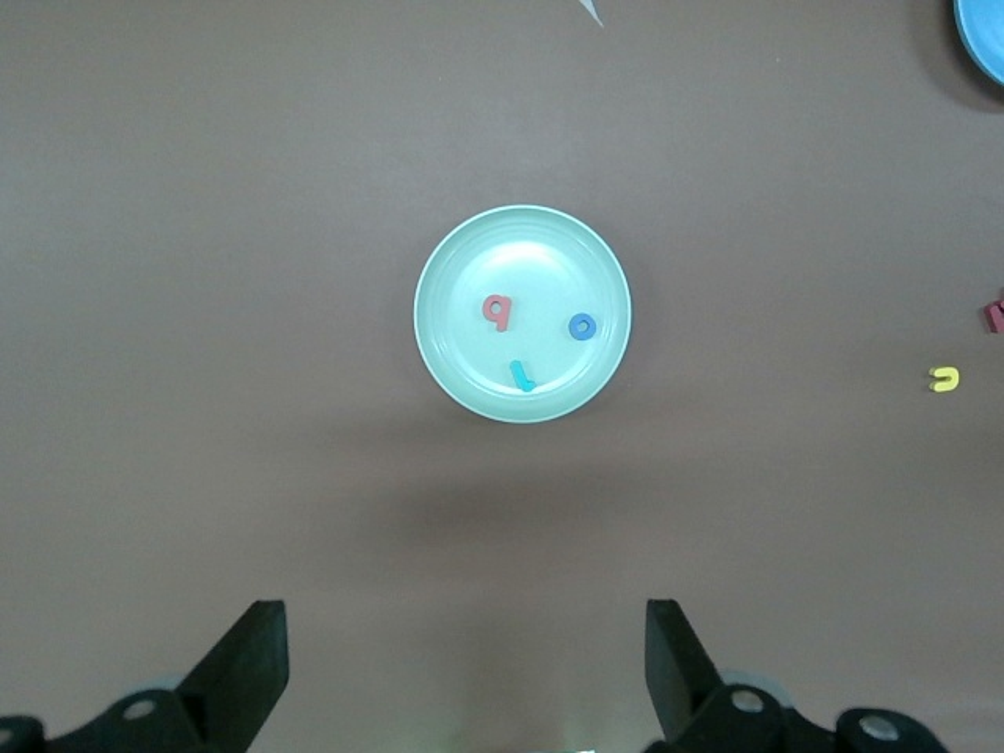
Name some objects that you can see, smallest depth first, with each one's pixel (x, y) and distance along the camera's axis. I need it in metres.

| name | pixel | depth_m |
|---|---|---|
| pink plastic letter | [496, 309] | 0.569 |
| blue plate | [523, 312] | 0.570 |
| blue letter o | [582, 325] | 0.572 |

